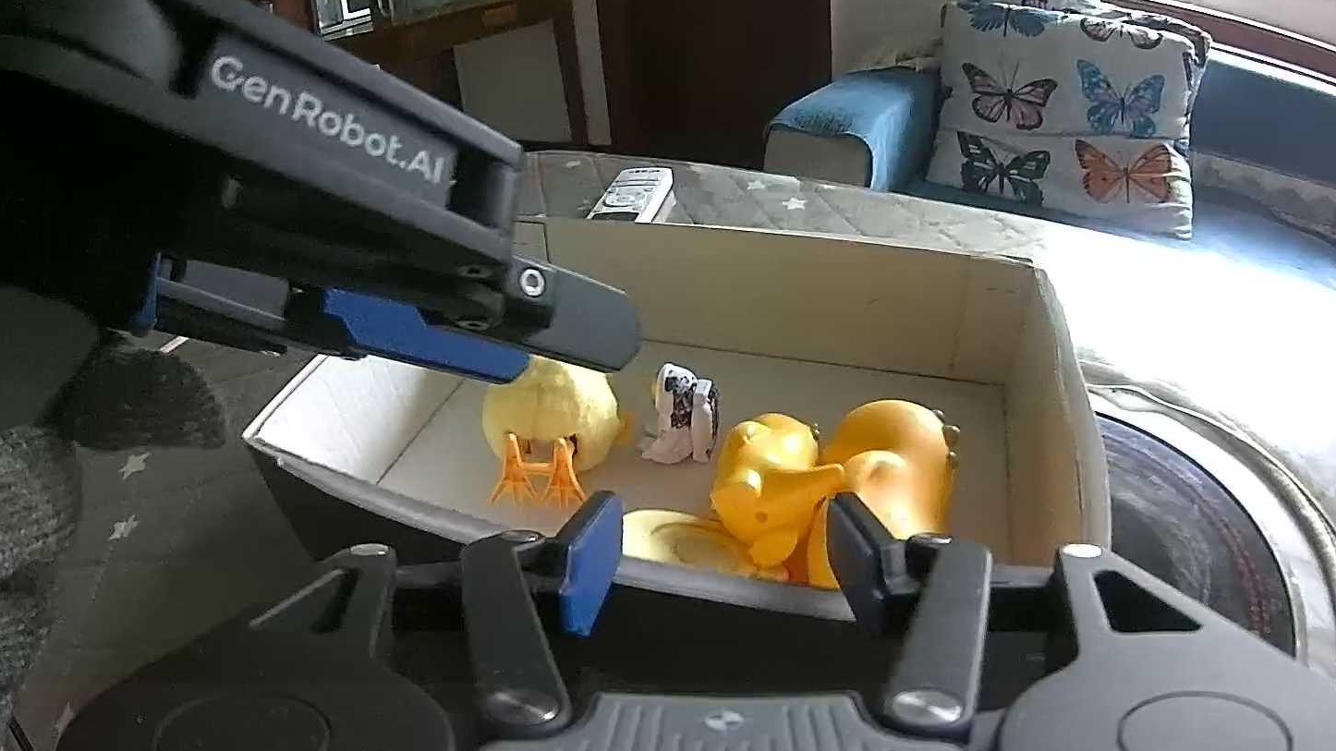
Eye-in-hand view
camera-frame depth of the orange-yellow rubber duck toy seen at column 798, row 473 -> Approx. 20.9 centimetres
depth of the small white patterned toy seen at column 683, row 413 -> Approx. 26.6 centimetres
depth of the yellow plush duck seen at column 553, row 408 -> Approx. 24.1 centimetres
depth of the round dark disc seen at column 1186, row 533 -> Approx. 23.2 centimetres
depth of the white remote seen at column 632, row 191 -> Approx. 53.0 centimetres
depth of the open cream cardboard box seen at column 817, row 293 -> Approx. 31.7 centimetres
